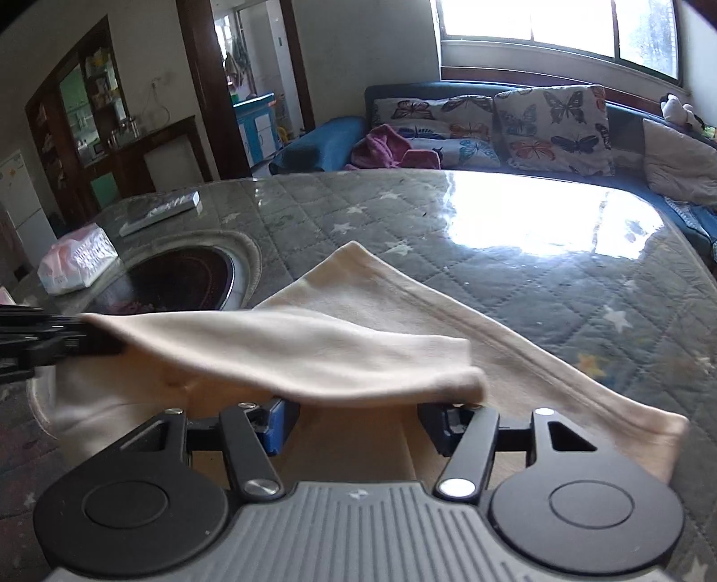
**The point at (x=607, y=378) vs the point at (x=103, y=234), which is nearer the lens?**
the point at (x=607, y=378)

**Could you figure out which of the point at (x=369, y=176) and the point at (x=416, y=49) is farther away?**
the point at (x=416, y=49)

**Which is closest to the camera between the point at (x=235, y=269) and the point at (x=516, y=401)?**
the point at (x=516, y=401)

**How far off is the point at (x=637, y=357) from whoever took this picture?**
about 16.7 centimeters

**Distance from the point at (x=416, y=49) to the point at (x=235, y=269)?**
about 181.4 centimeters

